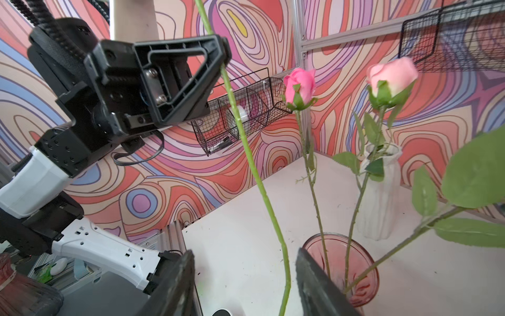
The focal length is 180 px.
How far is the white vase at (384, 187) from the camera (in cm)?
45.1
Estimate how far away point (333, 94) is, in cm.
73.4
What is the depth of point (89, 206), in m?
0.59
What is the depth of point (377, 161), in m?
0.23
